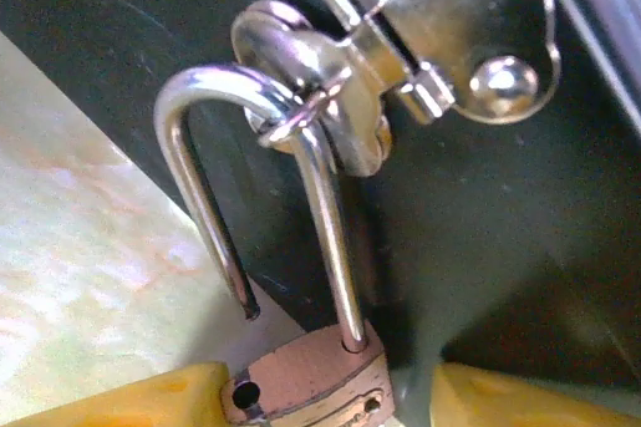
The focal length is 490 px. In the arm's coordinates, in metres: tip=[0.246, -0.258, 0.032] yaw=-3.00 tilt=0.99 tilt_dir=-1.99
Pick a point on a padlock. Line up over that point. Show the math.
Padlock: pixel (306, 398)
Where the gripper would land: (330, 357)
Error right in the picture ≈ -0.010 m
Error up in the picture ≈ -0.007 m
Picture right, in the arm's axes = (cos(yaw), sin(yaw)) = (cos(-3.00), sin(-3.00)) = (-0.990, -0.141)
Picture up, in the arm's axes = (-sin(yaw), cos(yaw)) = (0.141, -0.990)
Move = error right × picture right + error up × picture up = -0.010 × (-0.990, -0.141) + (-0.007) × (0.141, -0.990) = (0.009, 0.008) m
Goal = tip + move = (0.246, -0.258) + (0.009, 0.008) = (0.255, -0.250) m
Distance to move = √(0.009² + 0.008²) = 0.012 m
Lined up before moving (within 0.02 m)? 0.012 < 0.02, so yes
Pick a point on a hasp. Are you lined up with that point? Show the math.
Hasp: pixel (425, 19)
Where the gripper would land: (330, 357)
Error right in the picture ≈ -0.028 m (measured parallel to the ground, though from here the point appears right of the landing spot)
Error up in the picture ≈ 0.034 m
Picture right, in the arm's axes = (cos(yaw), sin(yaw)) = (cos(-3.00), sin(-3.00)) = (-0.990, -0.141)
Picture up, in the arm's axes = (-sin(yaw), cos(yaw)) = (0.141, -0.990)
Move = error right × picture right + error up × picture up = -0.028 × (-0.990, -0.141) + 0.034 × (0.141, -0.990) = (0.033, -0.030) m
Goal = tip + move = (0.246, -0.258) + (0.033, -0.030) = (0.279, -0.288) m
Distance to move = √(0.033² + (-0.030)²) = 0.045 m
Lined up (within 0.02 m)? 0.045 ≥ 0.02, so no
